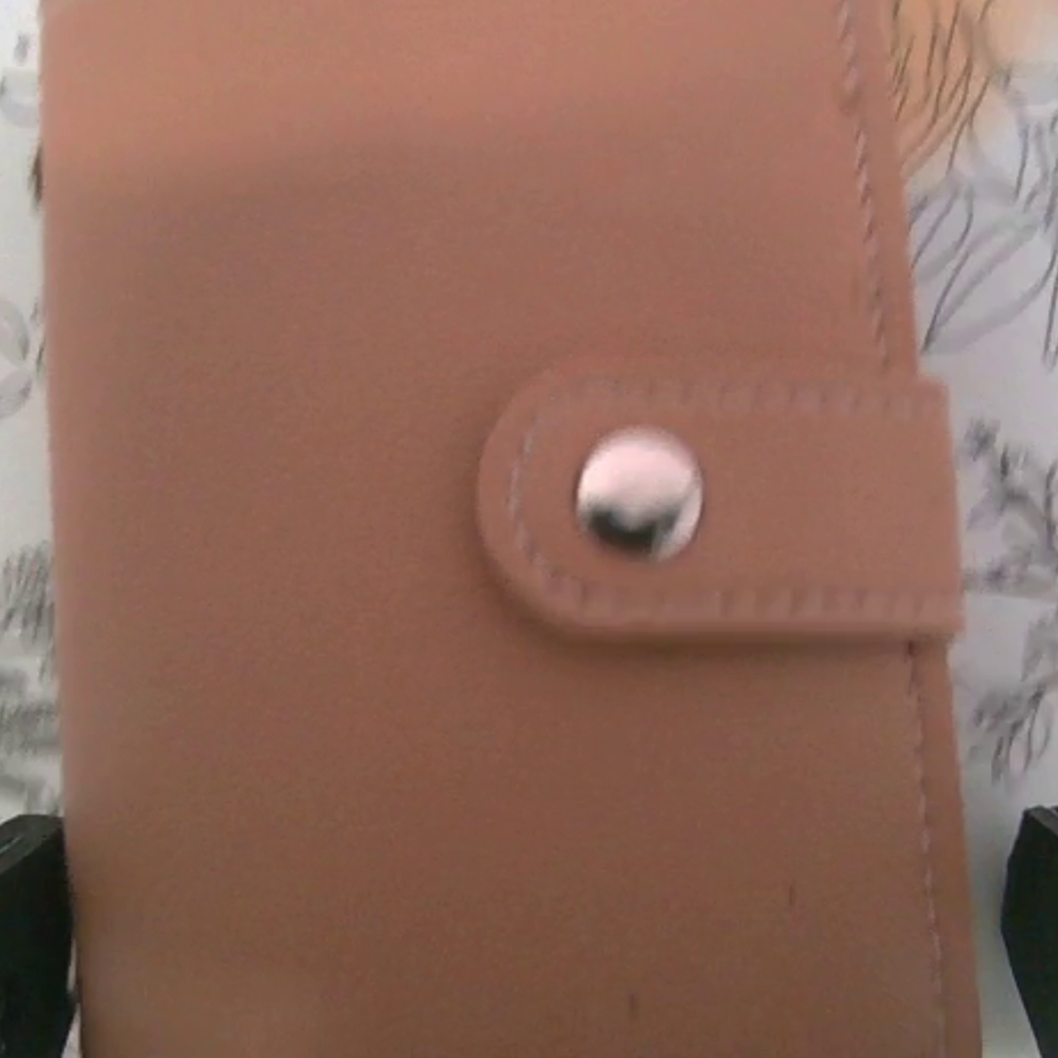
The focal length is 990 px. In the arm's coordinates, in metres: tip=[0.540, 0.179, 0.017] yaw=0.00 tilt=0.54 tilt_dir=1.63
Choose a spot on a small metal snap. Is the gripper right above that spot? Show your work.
Small metal snap: pixel (636, 501)
Spot straight below the gripper: (556, 866)
Gap right in the picture ≈ 0.008 m
Gap up in the picture ≈ 0.033 m
Picture right, in the arm's axes = (cos(yaw), sin(yaw)) = (cos(0.00), sin(0.00)) = (1.000, 0.000)
Picture up, in the arm's axes = (-sin(yaw), cos(yaw)) = (0.000, 1.000)
Move = gap right · picture right + gap up · picture up = 0.008 · (1.000, 0.000) + 0.033 · (0.000, 1.000) = (0.008, 0.033) m
New position = tip + move = (0.540, 0.179) + (0.008, 0.033) = (0.548, 0.212) m
Length of the move = √(0.008² + 0.033²) = 0.034 m
Lined up (within 0.02 m)? 0.034 ≥ 0.02, so no
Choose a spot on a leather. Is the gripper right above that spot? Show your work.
Leather: pixel (487, 818)
Spot straight below the gripper: (556, 866)
Gap right in the picture ≈ -0.004 m
Gap up in the picture ≈ 0.009 m
Picture right, in the arm's axes = (cos(yaw), sin(yaw)) = (cos(0.00), sin(0.00)) = (1.000, 0.000)
Picture up, in the arm's axes = (-sin(yaw), cos(yaw)) = (0.000, 1.000)
Move = gap right · picture right + gap up · picture up = -0.004 · (1.000, 0.000) + 0.009 · (0.000, 1.000) = (-0.004, 0.009) m
New position = tip + move = (0.540, 0.179) + (-0.004, 0.009) = (0.536, 0.188) m
Length of the move = √((-0.004)² + 0.009²) = 0.010 m
Lined up (within 0.02 m)? 0.010 < 0.02, so yes
